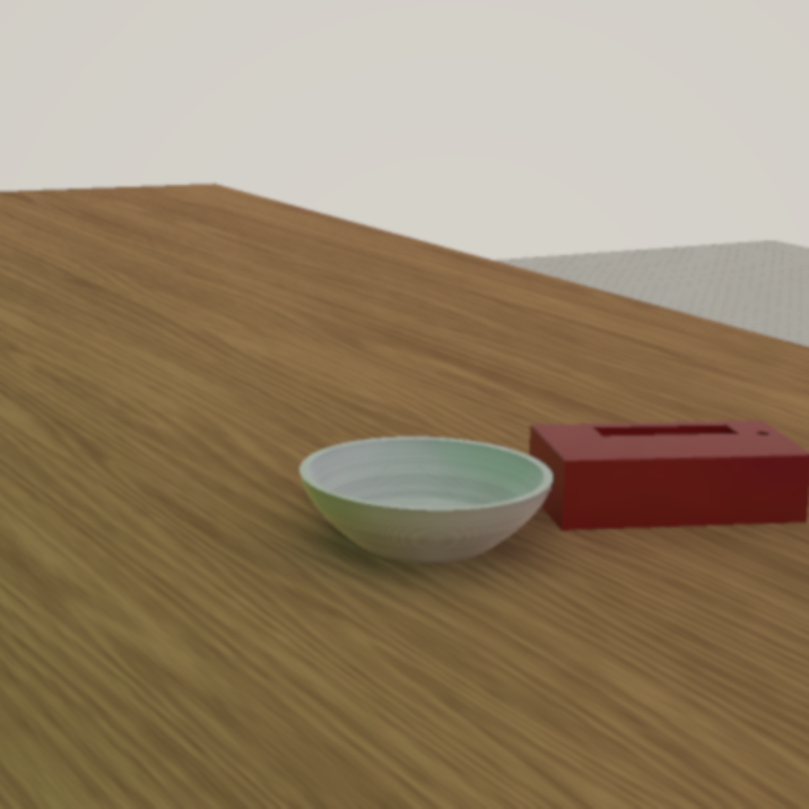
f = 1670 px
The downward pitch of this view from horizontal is 14°.
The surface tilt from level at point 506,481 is 55°.
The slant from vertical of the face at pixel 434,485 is 43°.
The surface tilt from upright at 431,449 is 23°.
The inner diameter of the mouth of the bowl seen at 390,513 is 9.7cm.
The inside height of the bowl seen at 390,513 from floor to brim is 2.2cm.
